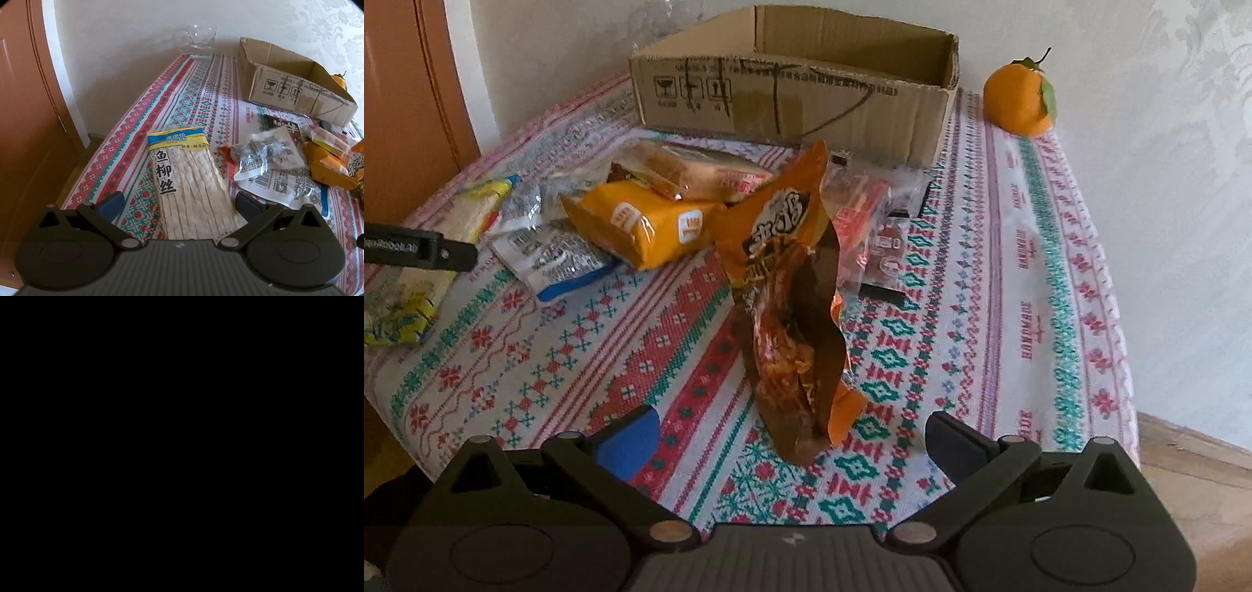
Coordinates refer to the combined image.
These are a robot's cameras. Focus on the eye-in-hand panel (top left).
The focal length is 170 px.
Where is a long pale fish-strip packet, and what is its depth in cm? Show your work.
Pixel: (189, 180)
Edge pixels: (156, 190), (223, 179)
Span in the image = √((223 − 156)² + (190 − 179)²) = 68 px
Actual span ≈ 6.3 cm
Distance from the camera = focal length × actual span / span in the image = 170 × 6.3 / 68 = 15.8 cm
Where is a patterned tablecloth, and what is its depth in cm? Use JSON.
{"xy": [193, 95], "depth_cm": 26.7}
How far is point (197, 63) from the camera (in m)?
0.390
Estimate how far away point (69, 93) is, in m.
0.666
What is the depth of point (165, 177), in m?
0.162
